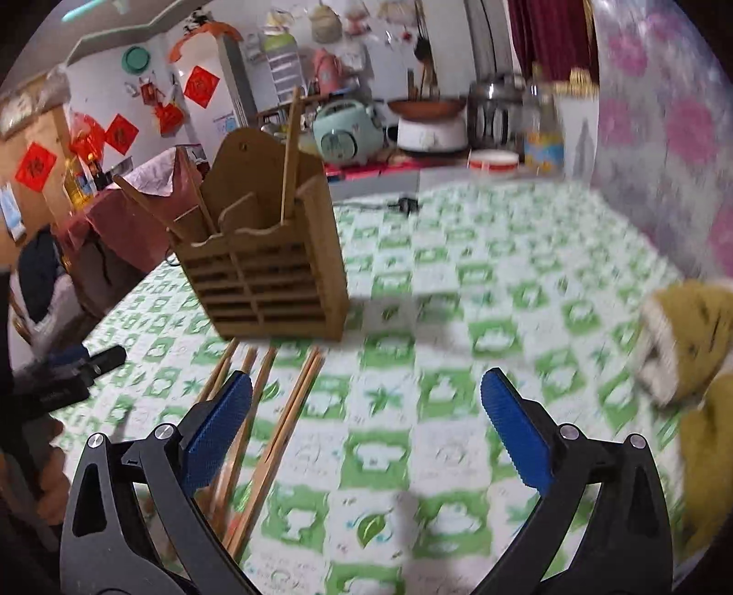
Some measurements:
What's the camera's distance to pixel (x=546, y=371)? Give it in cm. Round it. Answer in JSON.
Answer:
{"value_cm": 18}
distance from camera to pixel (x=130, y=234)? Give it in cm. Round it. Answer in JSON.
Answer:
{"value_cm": 115}
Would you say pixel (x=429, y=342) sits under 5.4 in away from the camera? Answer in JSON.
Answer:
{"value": false}
